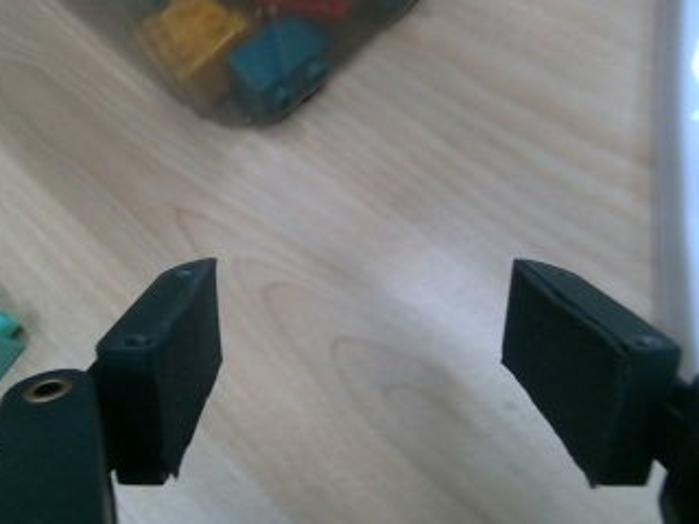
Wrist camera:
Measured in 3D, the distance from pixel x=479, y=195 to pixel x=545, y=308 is 86 millimetres.
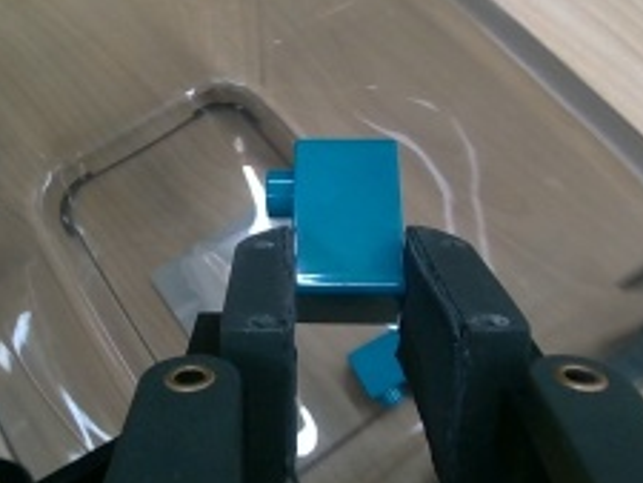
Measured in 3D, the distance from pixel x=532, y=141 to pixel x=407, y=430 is 127 millimetres.
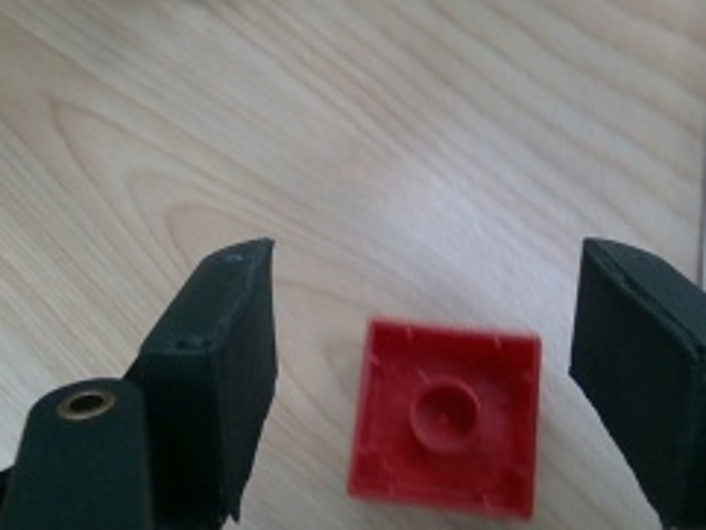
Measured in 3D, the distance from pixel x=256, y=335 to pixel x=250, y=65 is 96 millimetres.
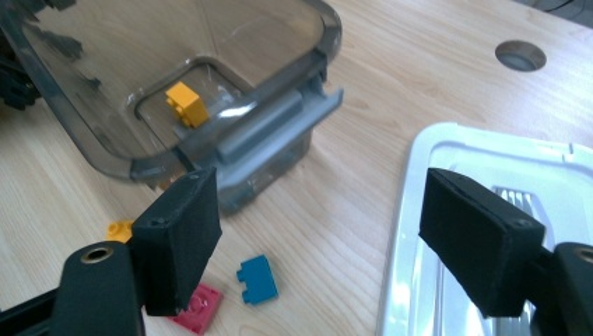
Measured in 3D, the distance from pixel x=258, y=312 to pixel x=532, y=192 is 238 millimetres.
